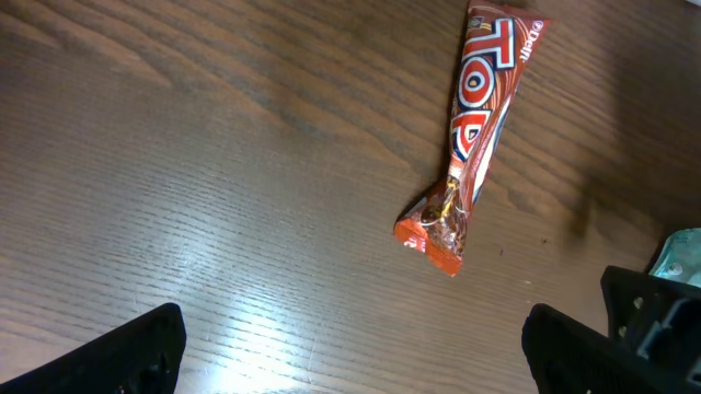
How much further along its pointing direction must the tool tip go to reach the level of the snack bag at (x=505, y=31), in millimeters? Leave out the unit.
167
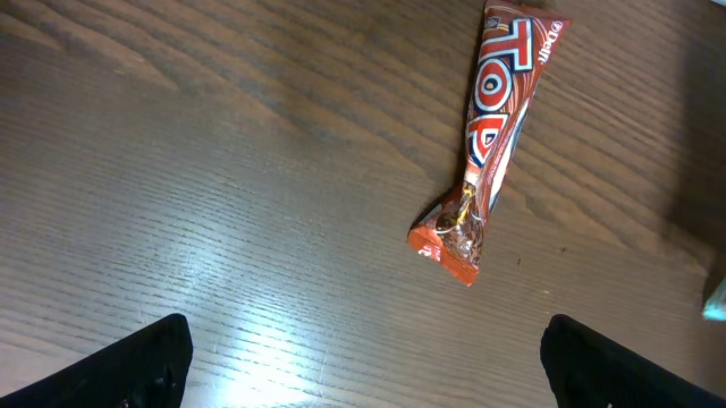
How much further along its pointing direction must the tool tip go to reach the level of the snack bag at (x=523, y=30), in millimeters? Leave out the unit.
167
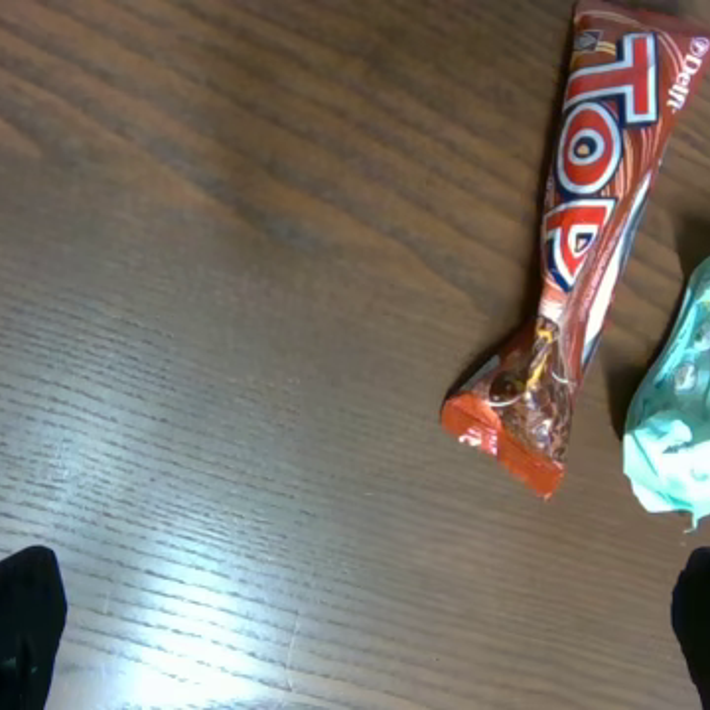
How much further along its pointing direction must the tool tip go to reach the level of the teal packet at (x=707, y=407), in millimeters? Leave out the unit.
139
